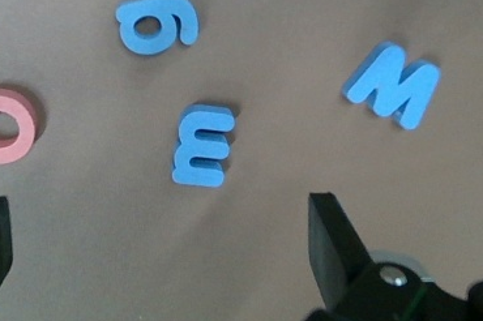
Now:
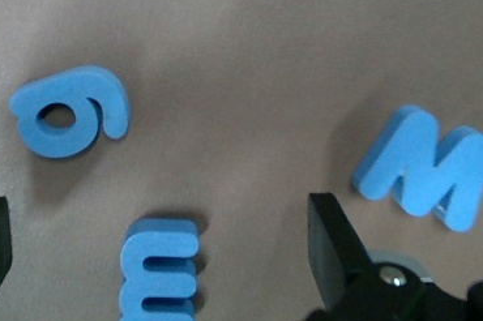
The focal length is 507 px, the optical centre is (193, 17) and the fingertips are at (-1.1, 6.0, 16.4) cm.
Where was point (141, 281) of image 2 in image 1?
[191, 145]
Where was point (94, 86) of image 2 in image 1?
[177, 6]
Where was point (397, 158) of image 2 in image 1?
[375, 77]
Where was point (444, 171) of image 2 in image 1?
[404, 88]
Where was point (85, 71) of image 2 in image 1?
out of view
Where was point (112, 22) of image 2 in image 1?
out of view
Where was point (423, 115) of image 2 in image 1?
[395, 49]
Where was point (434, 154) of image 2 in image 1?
[399, 76]
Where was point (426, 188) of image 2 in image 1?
[391, 98]
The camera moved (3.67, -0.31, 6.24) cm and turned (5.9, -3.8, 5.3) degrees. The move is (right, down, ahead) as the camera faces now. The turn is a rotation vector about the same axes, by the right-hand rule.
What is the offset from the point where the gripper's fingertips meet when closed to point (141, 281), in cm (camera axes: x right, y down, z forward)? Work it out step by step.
In image 1: (191, 145)
Lens distortion: small
Without the rotation = (191, 145) rotated by (-5.9, 3.8, -5.3) degrees = (240, 201)
Parallax in x = 240 - 141 = 99 px
Pixels from centre = 240 - 193 = 47 px
Depth = (focal length * move right - pixels from centre * move ahead) / parallax = (507 * 3.67 - 47 * 6.24) / 99 = (1860.69 - 293.28) / 99 = 1567.41 / 99 = 15.8 cm
Right of the camera = (x - centre x) * depth / focal length = (141 - 193) * 15.8 / 507 = -1.6 cm
Down from the camera = (y - centre y) * depth / focal length = (281 - 17) * 15.8 / 507 = 8.2 cm
Offset = (right, down, depth) - fingertips = (-1.6, 8.2, 15.8) - (-1.1, 6.0, 16.4) = (-0.5, 2.2, -0.6) cm
Would closing now pinch that exact spot? no
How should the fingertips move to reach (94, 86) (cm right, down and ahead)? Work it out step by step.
In image 1: (177, 6)
Lens distortion: small
Without the rotation = (177, 6) rotated by (-5.9, 3.8, -5.3) degrees = (212, 58)
Parallax in x = 212 - 94 = 118 px
Pixels from centre = 212 - 193 = 19 px
Depth = (focal length * move right - pixels from centre * move ahead) / parallax = (507 * 3.67 - 19 * 6.24) / 118 = (1860.69 - 118.56) / 118 = 1742.13 / 118 = 14.8 cm
Right of the camera = (x - centre x) * depth / focal length = (94 - 193) * 14.8 / 507 = -2.9 cm
Down from the camera = (y - centre y) * depth / focal length = (86 - 17) * 14.8 / 507 = 2.0 cm
Offset = (right, down, depth) - fingertips = (-2.9, 2.0, 14.8) - (-1.1, 6.0, 16.4) = (-1.8, -4.0, -1.6) cm
Would closing now pinch that exact spot? no
